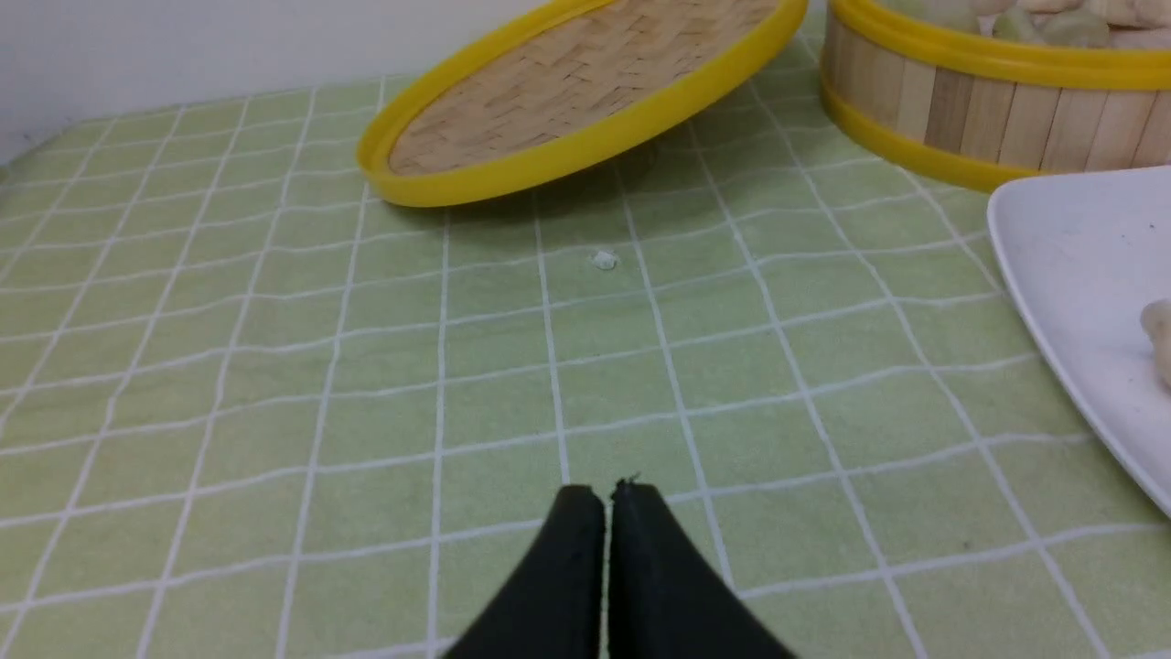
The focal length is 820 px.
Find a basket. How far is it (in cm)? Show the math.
Pixel: (982, 111)
Edge pixels: (980, 190), (1006, 42)
Span in the image = √((1006 - 980)² + (190 - 42)²) = 150 px
Actual span ≈ 6.9 cm
Distance = focal length × actual span / span in the image = 820 × 6.9 / 150 = 37.7 cm
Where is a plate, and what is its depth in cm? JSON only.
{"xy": [1079, 225], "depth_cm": 35.2}
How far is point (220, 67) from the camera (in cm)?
58.4
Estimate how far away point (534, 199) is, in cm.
44.6
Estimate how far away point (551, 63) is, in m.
0.532
